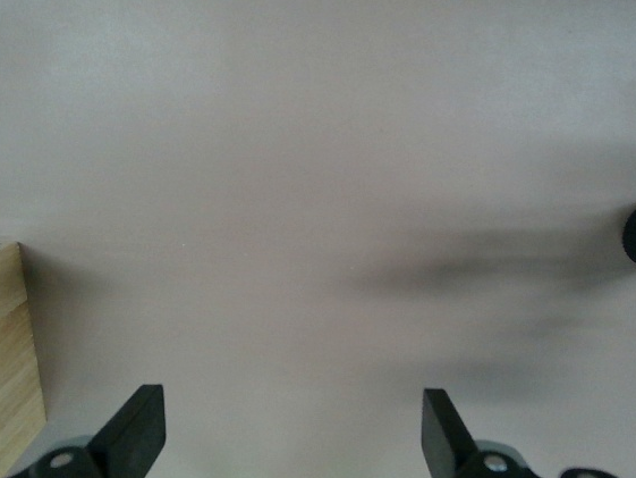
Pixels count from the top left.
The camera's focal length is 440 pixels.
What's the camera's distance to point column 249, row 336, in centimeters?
57.7 cm

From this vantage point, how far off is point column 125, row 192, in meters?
0.518 m

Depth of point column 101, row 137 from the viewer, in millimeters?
499 mm

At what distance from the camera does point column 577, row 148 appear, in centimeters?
52.2 cm

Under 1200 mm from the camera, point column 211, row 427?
Yes

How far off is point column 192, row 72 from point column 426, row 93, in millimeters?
264 mm

